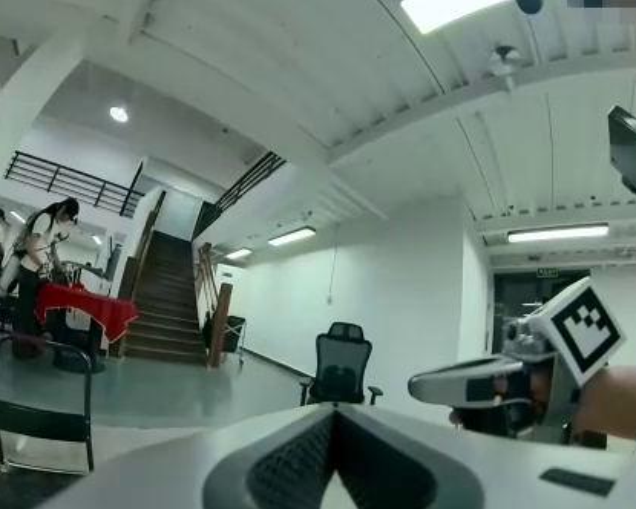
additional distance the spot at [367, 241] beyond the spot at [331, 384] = 1.46 m.
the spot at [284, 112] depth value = 1.98 m.
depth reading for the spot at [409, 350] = 2.25 m.
